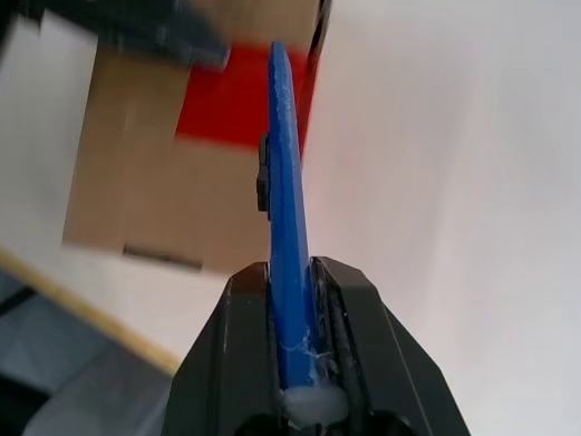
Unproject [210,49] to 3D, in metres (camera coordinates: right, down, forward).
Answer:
(-0.031, -0.065, 0.170)

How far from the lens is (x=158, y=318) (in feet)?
0.83

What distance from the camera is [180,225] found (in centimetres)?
18.1

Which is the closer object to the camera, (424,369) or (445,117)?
(424,369)

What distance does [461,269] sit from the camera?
25.0cm

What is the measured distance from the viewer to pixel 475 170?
0.25 m

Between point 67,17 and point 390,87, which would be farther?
point 390,87

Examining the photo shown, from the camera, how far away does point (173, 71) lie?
0.588ft

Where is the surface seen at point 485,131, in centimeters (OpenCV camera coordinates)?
(10.8, -4.8, 25.1)

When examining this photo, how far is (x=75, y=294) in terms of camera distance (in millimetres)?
249

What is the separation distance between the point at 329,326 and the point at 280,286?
1.1 cm

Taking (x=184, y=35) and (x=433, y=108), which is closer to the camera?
(x=184, y=35)

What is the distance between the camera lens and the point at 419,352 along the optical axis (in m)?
0.07

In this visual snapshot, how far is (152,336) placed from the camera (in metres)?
0.25

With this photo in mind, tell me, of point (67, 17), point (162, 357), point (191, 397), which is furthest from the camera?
point (162, 357)

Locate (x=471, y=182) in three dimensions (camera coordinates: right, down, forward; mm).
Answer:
(100, -20, 250)

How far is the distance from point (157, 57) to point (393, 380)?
163 millimetres

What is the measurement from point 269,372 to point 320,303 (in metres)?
0.02

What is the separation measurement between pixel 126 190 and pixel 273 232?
0.391 feet

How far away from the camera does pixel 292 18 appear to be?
0.18 m

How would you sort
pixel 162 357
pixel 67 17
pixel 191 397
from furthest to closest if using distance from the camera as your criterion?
pixel 162 357 → pixel 67 17 → pixel 191 397

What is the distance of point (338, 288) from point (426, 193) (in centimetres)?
18.9
